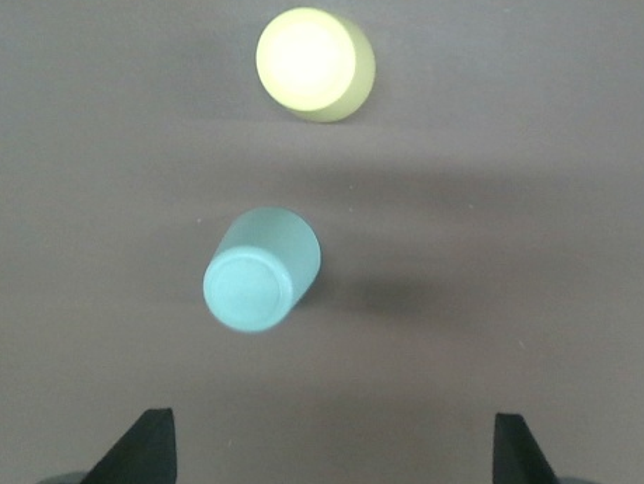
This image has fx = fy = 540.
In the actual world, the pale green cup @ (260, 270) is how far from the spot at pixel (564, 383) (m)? 0.264m
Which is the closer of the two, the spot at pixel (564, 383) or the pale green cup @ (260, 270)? The pale green cup @ (260, 270)
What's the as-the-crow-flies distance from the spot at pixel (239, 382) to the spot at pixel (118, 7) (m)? 0.295m
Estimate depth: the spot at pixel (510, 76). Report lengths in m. 0.367m
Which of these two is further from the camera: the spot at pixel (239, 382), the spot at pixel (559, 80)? The spot at pixel (239, 382)
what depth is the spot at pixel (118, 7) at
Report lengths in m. 0.387m
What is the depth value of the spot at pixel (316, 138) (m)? 0.395m
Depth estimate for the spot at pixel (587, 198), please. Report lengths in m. 0.381m
